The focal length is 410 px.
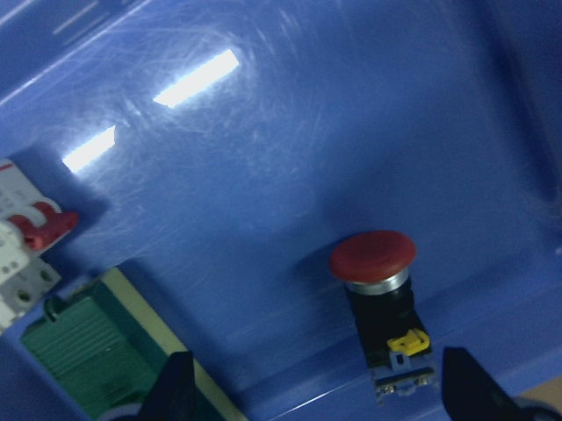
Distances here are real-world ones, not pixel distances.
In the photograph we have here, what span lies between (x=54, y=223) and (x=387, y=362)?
160 millimetres

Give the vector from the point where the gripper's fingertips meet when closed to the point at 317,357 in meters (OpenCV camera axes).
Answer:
(0.006, 0.022, 0.062)

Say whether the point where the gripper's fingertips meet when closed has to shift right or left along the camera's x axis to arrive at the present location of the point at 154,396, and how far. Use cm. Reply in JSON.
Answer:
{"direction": "left", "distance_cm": 4.9}

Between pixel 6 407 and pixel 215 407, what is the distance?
0.107m

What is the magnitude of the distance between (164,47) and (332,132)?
80mm

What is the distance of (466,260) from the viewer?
0.205 m

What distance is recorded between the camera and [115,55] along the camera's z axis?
0.171 meters

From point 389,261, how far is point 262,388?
0.361 ft

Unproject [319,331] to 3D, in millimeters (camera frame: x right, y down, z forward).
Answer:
(19, 64, 217)

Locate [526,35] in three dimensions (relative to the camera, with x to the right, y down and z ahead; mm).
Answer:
(98, -71, 163)

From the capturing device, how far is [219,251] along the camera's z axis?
0.659 ft

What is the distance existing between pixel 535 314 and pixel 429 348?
67 mm

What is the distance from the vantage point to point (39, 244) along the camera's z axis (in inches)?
6.51

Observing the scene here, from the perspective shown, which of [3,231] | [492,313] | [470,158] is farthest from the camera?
[492,313]

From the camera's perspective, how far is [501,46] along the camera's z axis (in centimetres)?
17.1

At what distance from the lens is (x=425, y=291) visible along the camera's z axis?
21.1cm

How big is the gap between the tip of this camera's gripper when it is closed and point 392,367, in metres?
0.043

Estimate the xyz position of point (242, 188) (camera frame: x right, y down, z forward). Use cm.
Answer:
(-1.9, -1.1, 19.1)

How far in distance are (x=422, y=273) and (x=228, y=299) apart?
10.0 cm

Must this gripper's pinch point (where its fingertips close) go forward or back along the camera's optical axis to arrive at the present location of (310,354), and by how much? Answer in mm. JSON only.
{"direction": "forward", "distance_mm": 62}

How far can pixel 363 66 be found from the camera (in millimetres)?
174

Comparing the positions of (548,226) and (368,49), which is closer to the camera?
(368,49)

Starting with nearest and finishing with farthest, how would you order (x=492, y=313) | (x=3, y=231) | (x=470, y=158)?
(x=3, y=231) → (x=470, y=158) → (x=492, y=313)

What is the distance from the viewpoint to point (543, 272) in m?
0.208

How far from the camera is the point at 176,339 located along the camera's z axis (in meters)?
0.216

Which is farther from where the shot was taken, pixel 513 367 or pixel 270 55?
pixel 513 367

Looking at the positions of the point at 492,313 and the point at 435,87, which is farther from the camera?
the point at 492,313
